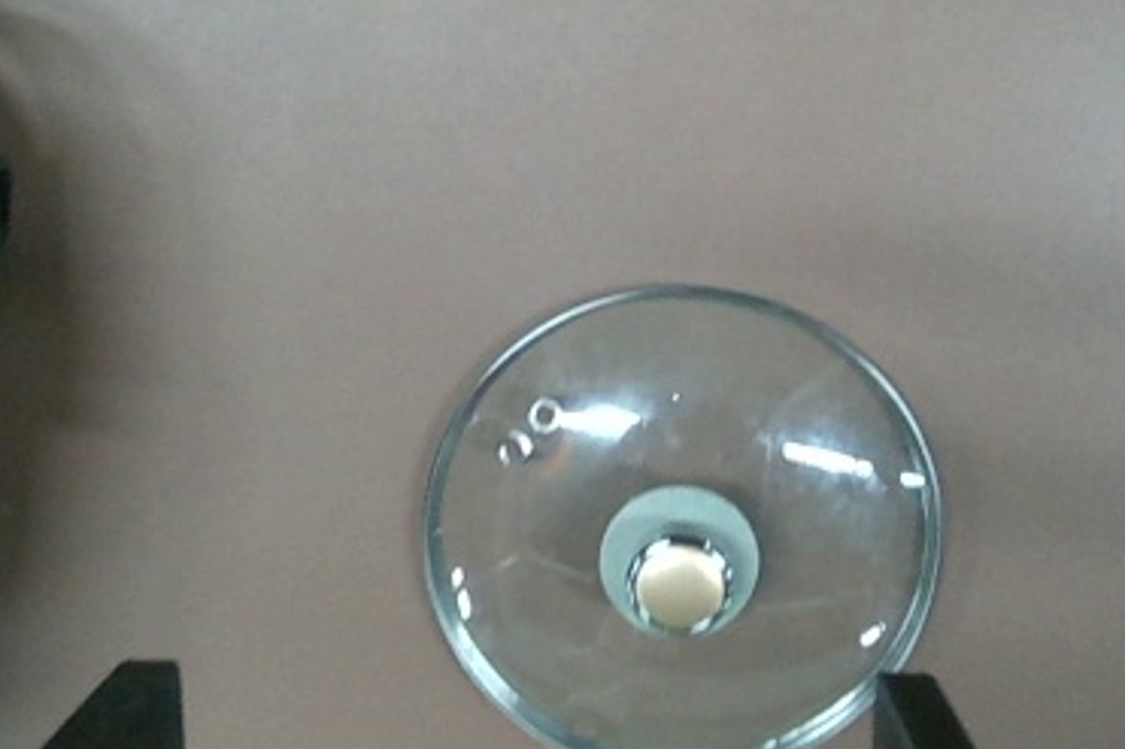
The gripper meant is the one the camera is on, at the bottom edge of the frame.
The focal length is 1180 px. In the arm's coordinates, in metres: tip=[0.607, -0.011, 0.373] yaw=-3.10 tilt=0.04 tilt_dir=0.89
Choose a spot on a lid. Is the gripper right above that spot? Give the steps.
Lid: pixel (538, 553)
Spot straight below the gripper: (605, 328)
Gap right in the picture ≈ -0.035 m
Gap up in the picture ≈ -0.109 m
Picture right, in the arm's axes = (cos(yaw), sin(yaw)) = (cos(-3.10), sin(-3.10)) = (-0.999, -0.042)
Picture up, in the arm's axes = (-sin(yaw), cos(yaw)) = (0.042, -0.999)
Move = gap right × picture right + gap up × picture up = -0.035 × (-0.999, -0.042) + (-0.109) × (0.042, -0.999) = (0.030, 0.110) m
New position = tip + move = (0.607, -0.011) + (0.030, 0.110) = (0.637, 0.099) m
Length of the move = √(0.030² + 0.110²) = 0.114 m
Lined up (within 0.02 m)? 0.114 ≥ 0.02, so no
